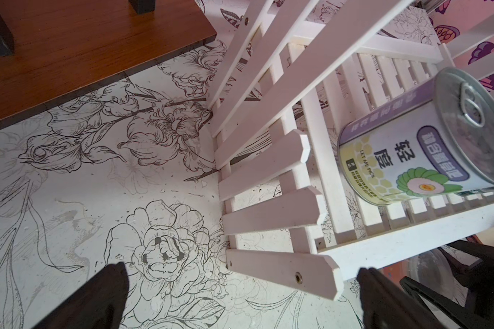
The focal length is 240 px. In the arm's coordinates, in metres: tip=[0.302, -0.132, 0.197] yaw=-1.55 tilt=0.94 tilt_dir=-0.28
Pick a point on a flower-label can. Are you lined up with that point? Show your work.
Flower-label can: at (434, 143)
Spot straight below the gripper: (177, 264)
Gap right in the image ≈ 0.113 m
Gap up in the image ≈ 0.065 m
Image right, in the arm's axes = (cos(yaw), sin(yaw)) = (cos(-1.55), sin(-1.55)) = (0.021, -1.000)
Image up, in the arm's axes = (-sin(yaw), cos(yaw)) = (1.000, 0.021)
Move = gap right × image right + gap up × image up = 0.113 × (0.021, -1.000) + 0.065 × (1.000, 0.021) = (0.067, -0.112) m
Target = tip + move = (0.302, -0.132) + (0.067, -0.112) = (0.369, -0.244) m
Length of the move = √(0.067² + (-0.112)²) = 0.131 m
Lined up (within 0.02 m)? 0.131 ≥ 0.02, so no
